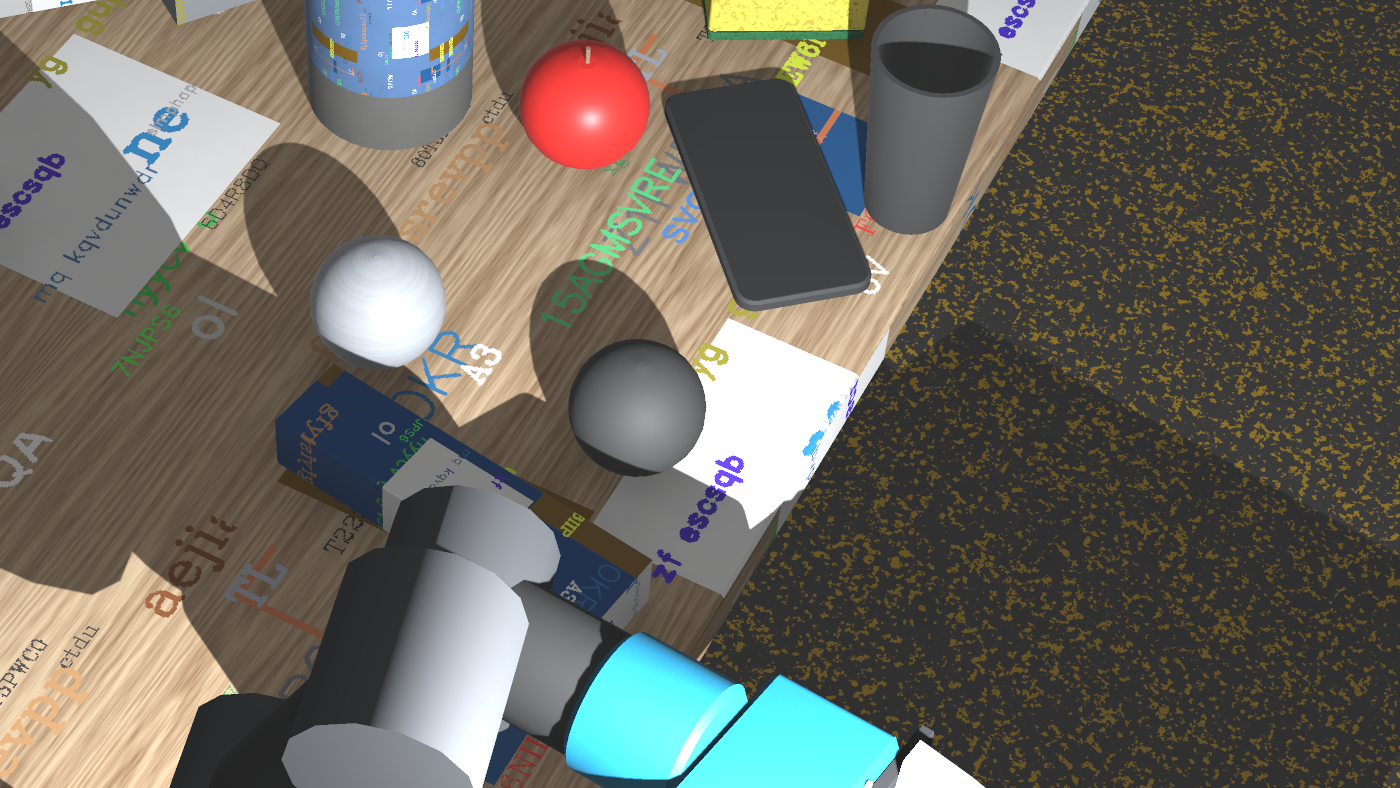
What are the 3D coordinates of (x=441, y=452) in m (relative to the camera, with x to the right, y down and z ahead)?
(-0.123, 0.028, 1.406)

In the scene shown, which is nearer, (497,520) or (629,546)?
(497,520)

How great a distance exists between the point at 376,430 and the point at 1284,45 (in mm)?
1473

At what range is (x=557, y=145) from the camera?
1.54 meters

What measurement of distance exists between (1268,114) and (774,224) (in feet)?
3.87

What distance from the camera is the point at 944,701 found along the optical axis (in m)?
2.21

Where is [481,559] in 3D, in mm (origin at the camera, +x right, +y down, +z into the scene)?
(-84, 63, 1134)

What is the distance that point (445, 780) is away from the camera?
99.2 centimetres

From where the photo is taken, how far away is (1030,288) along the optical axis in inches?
97.34

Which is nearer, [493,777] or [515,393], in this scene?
[493,777]

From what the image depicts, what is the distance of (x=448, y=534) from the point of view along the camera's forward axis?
1.14m

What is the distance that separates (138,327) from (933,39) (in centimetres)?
42.8

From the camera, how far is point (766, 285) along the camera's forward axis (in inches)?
59.88

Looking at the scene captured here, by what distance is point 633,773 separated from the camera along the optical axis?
43.33 inches

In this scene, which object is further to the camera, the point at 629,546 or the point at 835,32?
the point at 835,32

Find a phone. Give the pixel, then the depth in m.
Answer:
[766, 195], 1.559 m

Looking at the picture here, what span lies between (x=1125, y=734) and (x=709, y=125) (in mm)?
800

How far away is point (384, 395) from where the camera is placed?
4.674 feet
